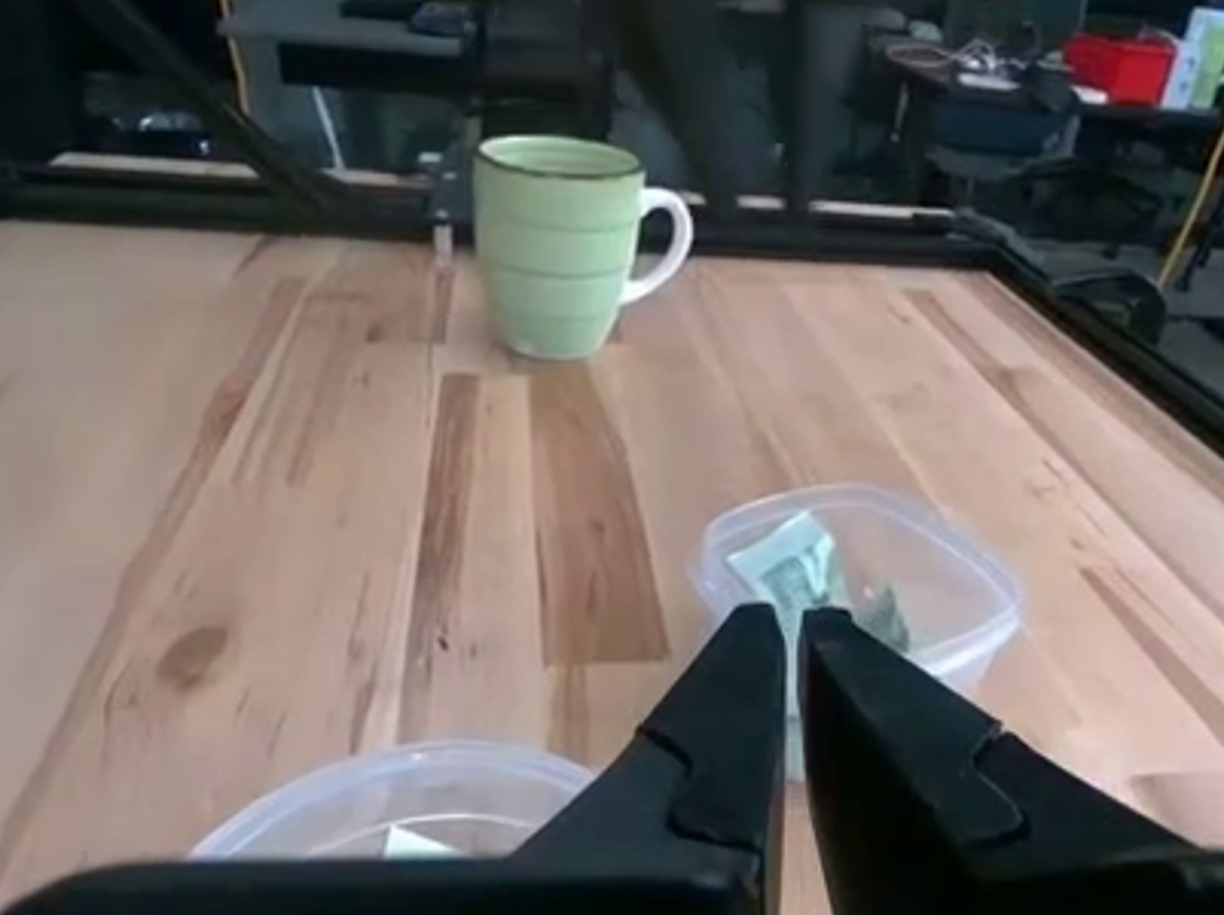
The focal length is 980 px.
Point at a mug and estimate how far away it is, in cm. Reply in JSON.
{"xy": [560, 242], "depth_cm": 50.0}
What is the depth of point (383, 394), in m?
0.481
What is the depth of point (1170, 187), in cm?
364.2
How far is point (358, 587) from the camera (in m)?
0.349
